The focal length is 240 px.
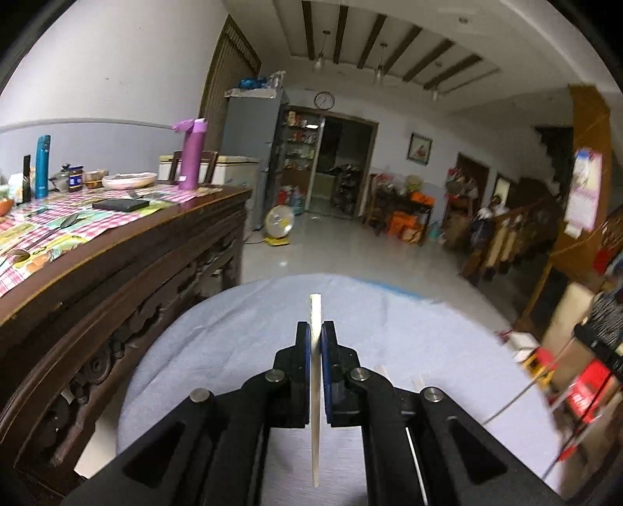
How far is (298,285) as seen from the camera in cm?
62.9

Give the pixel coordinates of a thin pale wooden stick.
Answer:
[315, 310]

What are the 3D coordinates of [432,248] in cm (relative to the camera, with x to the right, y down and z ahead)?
(223.1, -34.3, 398.0)

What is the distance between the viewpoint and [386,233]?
4.171 m

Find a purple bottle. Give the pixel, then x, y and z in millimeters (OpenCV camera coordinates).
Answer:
[191,155], at (-380, -357, 633)

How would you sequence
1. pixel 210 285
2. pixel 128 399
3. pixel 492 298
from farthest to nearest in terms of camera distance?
pixel 492 298, pixel 210 285, pixel 128 399

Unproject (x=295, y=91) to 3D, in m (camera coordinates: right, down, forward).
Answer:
(-0.297, -3.393, 3.693)

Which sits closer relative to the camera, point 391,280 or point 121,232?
point 121,232

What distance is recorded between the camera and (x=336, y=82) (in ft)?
11.680

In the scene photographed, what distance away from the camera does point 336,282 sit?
2.254 ft

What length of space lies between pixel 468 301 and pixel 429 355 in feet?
7.676

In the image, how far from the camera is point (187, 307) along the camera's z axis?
467mm

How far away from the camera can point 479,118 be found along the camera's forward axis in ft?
10.721

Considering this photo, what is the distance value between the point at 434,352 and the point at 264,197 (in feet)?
9.152

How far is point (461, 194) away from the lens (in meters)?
4.233

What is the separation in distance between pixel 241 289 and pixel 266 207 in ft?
8.932

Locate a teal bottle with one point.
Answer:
[43, 165]

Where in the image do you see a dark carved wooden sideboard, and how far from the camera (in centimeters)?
[128,272], 24.8 centimeters

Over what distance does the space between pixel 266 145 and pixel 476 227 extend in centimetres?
295.7

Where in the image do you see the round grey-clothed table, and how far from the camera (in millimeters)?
(408,330), 526 millimeters

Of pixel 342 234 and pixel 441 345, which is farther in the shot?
pixel 342 234

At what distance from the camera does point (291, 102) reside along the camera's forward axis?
382.0 cm
